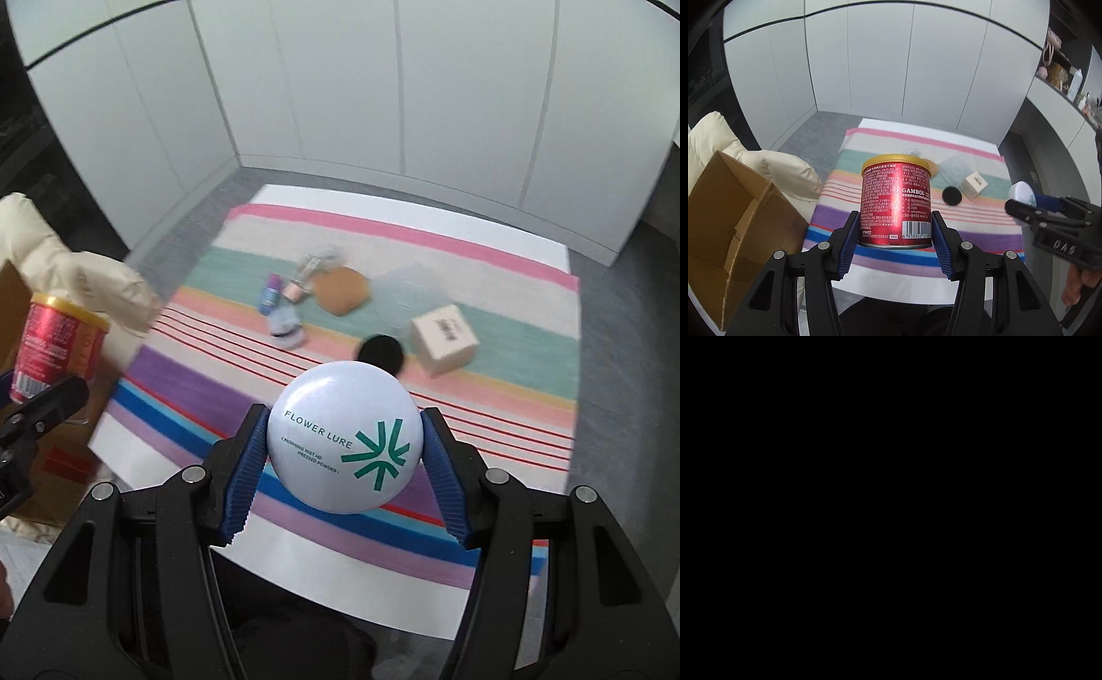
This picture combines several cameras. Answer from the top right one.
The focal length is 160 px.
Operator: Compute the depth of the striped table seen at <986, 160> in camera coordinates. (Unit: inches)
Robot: 18.8 in
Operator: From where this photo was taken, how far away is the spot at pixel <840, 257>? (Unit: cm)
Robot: 6.8 cm
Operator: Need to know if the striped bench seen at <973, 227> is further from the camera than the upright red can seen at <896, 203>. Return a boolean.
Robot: true
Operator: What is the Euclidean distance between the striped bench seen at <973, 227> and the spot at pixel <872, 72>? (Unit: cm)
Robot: 118.2 cm
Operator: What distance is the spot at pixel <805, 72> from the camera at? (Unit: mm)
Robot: 1027 mm
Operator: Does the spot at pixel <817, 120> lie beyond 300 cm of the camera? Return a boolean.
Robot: false
